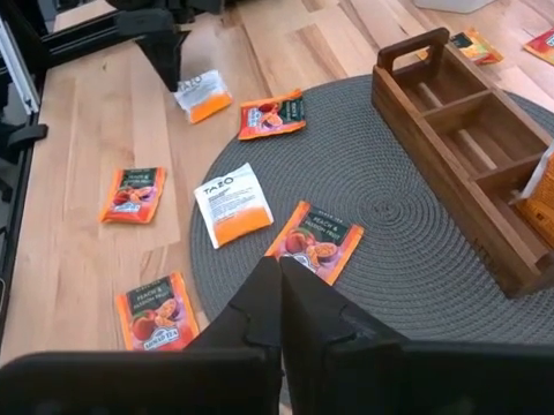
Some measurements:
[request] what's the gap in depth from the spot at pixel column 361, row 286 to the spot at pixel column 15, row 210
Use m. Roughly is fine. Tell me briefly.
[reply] Roughly 0.12 m.
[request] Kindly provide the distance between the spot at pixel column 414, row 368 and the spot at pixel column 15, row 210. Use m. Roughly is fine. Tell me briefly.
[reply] Roughly 0.52 m in a straight line.
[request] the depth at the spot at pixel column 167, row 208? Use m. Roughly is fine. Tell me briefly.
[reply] It's 0.39 m away.
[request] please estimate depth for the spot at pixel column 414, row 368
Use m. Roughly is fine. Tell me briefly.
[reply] Depth: 0.04 m.
